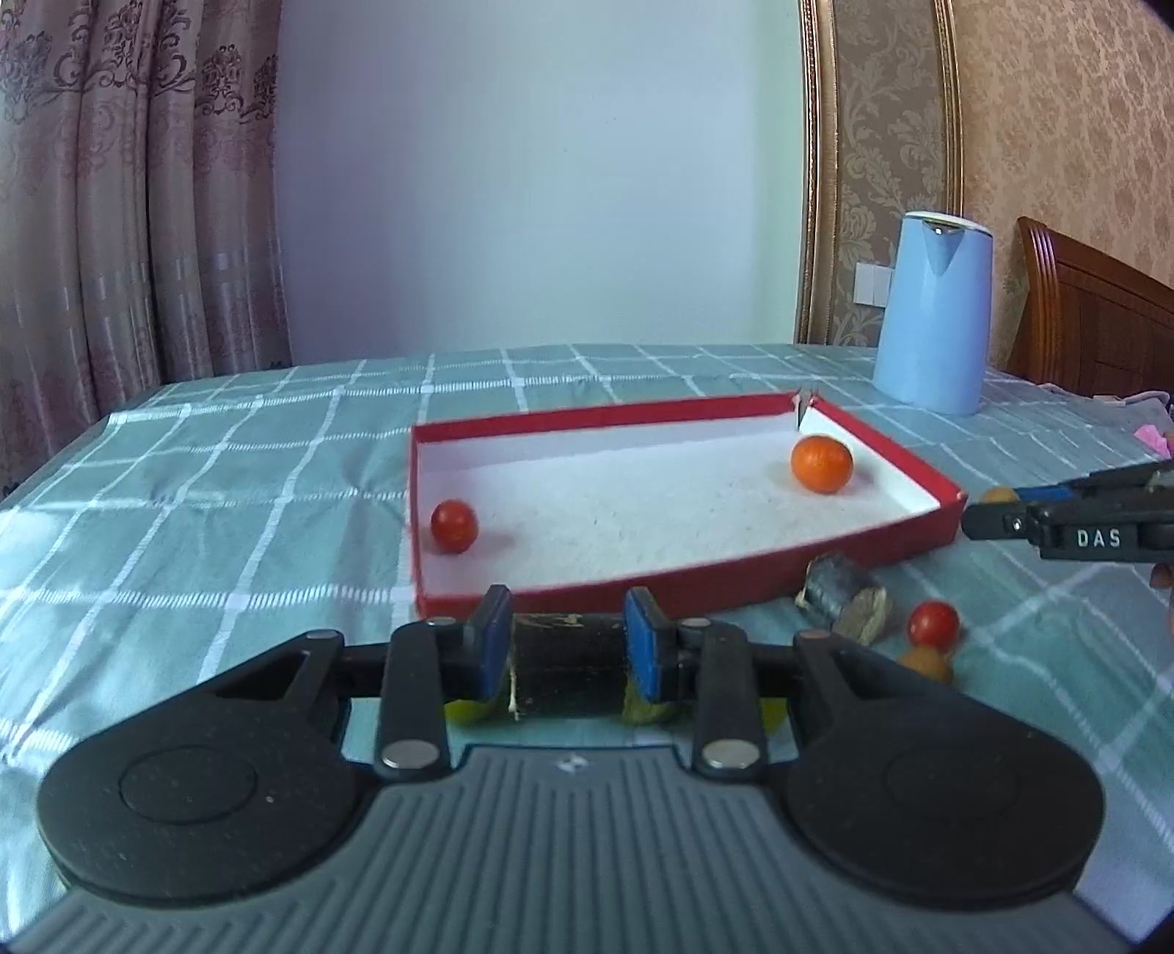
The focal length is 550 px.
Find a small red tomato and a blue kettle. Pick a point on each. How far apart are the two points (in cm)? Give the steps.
Small red tomato: pixel (454, 521), depth ≈ 27.0 cm
Blue kettle: pixel (935, 329), depth ≈ 50.9 cm
Difference across the image ≈ 50.6 cm
Depth difference = 50.9 - 27.0 = 23.9 cm
Total distance = sqrt(difference across the image^2 + depth difference^2) = sqrt(50.6^2 + 23.9^2) = 56.0 cm
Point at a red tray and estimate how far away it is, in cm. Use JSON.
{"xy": [674, 498], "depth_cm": 33.4}
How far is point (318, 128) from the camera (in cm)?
101.1
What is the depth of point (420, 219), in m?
1.114
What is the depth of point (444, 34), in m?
0.923
